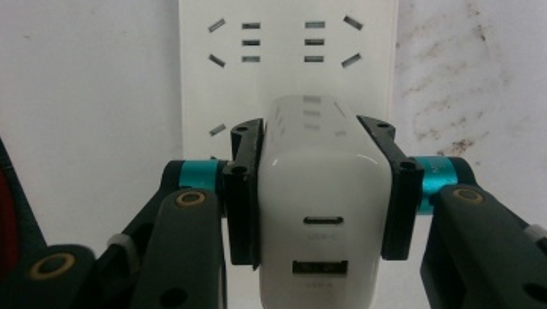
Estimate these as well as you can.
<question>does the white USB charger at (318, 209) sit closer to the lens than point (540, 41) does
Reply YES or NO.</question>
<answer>YES</answer>
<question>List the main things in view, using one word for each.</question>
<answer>Charger, strip, gripper, surface</answer>
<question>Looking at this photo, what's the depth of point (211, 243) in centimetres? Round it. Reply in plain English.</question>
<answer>Seen from the camera, point (211, 243) lies at a depth of 6 cm.</answer>
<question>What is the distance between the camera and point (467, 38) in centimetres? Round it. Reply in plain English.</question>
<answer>The estimated depth of point (467, 38) from the camera is 14 cm.</answer>
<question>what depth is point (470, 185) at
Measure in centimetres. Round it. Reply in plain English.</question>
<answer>Point (470, 185) appears at a camera distance of 8 cm.</answer>
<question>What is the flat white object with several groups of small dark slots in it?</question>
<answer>A power strip</answer>
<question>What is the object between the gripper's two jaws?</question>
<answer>A white USB charger</answer>
